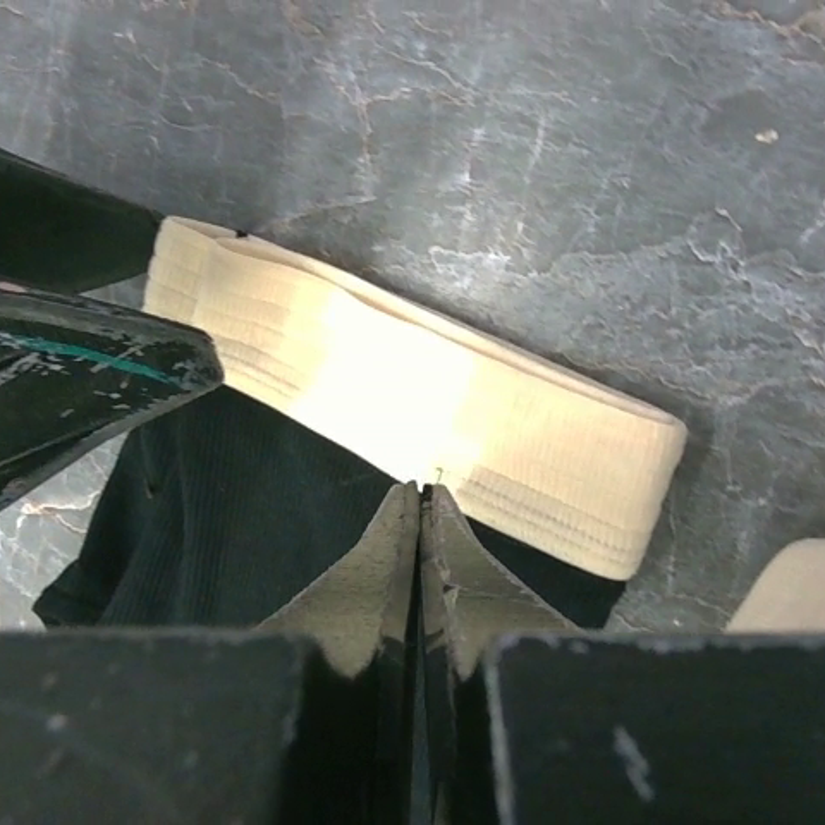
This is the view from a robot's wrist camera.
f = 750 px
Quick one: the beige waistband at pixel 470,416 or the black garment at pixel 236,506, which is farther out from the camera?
The black garment.
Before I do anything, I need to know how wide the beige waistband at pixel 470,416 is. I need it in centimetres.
~3.8 cm.
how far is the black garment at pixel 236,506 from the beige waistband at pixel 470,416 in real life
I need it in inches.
~2.9 in.
